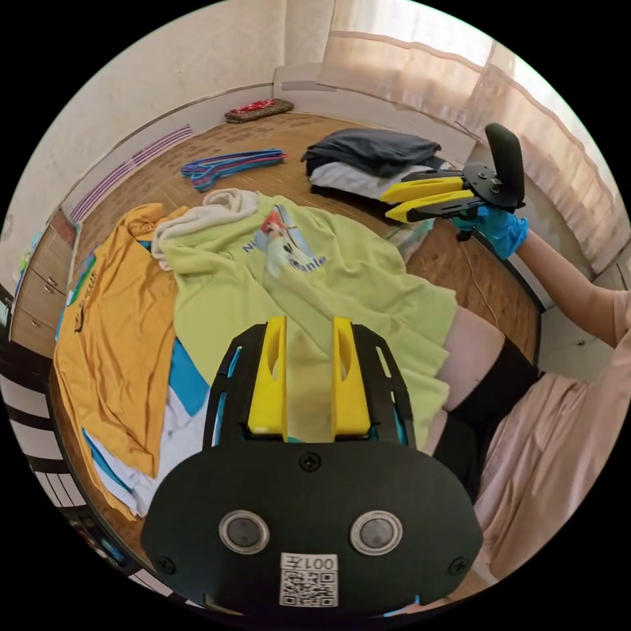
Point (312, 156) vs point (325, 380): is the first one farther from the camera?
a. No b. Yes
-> b. Yes
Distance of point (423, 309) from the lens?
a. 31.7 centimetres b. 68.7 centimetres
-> a. 31.7 centimetres
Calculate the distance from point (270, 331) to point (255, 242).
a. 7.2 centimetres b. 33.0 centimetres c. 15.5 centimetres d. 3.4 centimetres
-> b. 33.0 centimetres
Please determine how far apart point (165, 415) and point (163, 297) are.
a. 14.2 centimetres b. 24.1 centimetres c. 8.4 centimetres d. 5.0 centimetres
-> b. 24.1 centimetres
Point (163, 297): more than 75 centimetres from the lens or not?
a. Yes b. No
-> b. No
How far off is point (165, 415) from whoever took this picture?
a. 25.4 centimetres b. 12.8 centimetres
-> a. 25.4 centimetres
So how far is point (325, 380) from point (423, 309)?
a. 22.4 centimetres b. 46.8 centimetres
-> a. 22.4 centimetres
